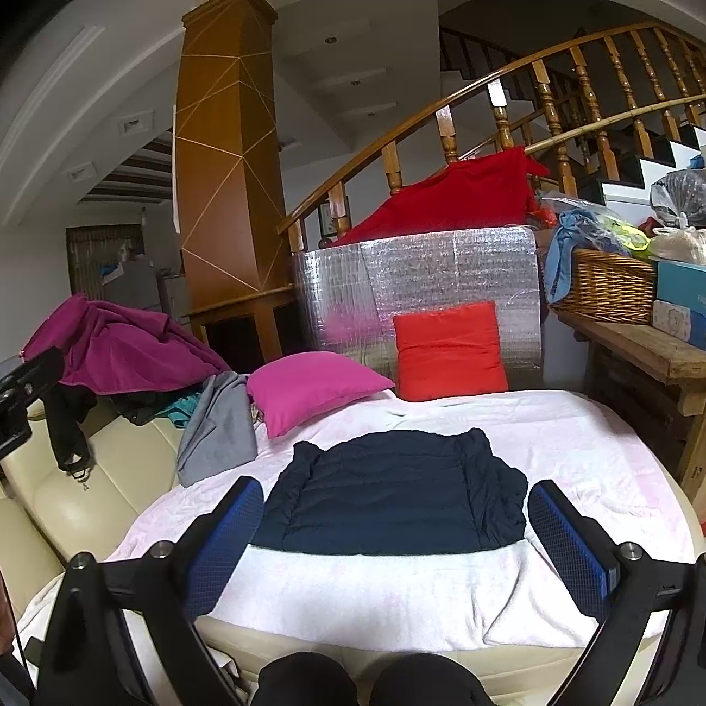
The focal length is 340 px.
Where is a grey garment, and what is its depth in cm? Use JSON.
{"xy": [219, 435], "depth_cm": 89.8}
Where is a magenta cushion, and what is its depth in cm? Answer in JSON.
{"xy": [317, 389], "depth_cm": 92.1}
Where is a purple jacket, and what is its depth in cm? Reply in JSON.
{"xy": [116, 348], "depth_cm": 68.7}
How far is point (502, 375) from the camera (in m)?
1.16
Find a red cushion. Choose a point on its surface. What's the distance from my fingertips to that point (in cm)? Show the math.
Where the fingertips would meet: pixel (394, 472), depth ≈ 12.9 cm
Red cushion: pixel (450, 351), depth ≈ 119.5 cm
Ahead = object depth - fingertip depth = 119.5 - 12.9 = 106.6 cm
Right of the fingertips ≈ 21.0 cm
Down from the fingertips ≈ -14.3 cm
Total distance = sqrt(ahead^2 + right^2 + down^2) = sqrt(106.6^2 + 21.0^2 + (-14.3)^2) = 109.6 cm
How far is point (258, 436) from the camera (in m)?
0.99
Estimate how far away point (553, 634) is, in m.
0.32
